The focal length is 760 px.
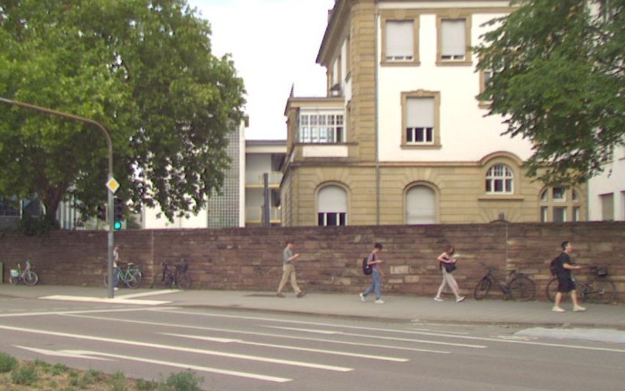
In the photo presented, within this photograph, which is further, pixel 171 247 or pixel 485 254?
pixel 171 247

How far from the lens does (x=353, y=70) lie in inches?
1639

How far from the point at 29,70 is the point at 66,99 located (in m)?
1.88

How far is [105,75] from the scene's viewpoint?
94.2 feet

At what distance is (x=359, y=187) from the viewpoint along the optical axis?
40861 millimetres

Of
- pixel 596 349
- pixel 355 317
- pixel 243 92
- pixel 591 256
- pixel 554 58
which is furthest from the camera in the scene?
pixel 243 92

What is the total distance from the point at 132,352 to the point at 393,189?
102 feet

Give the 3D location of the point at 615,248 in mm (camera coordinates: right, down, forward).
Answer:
(8253, 1454, 22418)

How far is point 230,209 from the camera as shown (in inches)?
2574

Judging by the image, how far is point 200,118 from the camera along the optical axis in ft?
108

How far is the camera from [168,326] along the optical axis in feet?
51.6

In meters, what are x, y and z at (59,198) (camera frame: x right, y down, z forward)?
(-12.15, 0.10, 35.16)

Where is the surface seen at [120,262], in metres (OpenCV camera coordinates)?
(-7.62, 2.59, 29.37)

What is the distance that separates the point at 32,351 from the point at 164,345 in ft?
7.25

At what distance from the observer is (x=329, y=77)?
54.1 metres

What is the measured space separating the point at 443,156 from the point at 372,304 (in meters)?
20.3

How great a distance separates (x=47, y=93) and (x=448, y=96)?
75.6ft

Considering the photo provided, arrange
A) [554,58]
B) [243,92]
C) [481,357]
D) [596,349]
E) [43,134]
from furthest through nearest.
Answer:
[243,92] → [43,134] → [554,58] → [596,349] → [481,357]

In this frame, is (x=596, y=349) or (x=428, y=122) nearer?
(x=596, y=349)

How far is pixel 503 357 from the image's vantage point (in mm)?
11974

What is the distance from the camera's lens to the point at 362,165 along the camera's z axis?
40.8 metres

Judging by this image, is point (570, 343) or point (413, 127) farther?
point (413, 127)

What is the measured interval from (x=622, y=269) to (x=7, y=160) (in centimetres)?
2060
